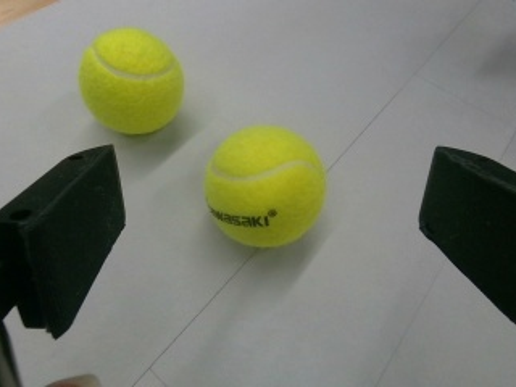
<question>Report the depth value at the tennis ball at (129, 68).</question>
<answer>200mm</answer>
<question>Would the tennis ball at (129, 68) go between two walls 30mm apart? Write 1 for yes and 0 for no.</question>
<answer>0</answer>
